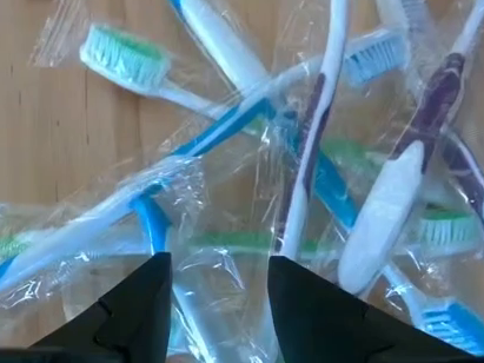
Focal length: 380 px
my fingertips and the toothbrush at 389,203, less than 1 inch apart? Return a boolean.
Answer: false
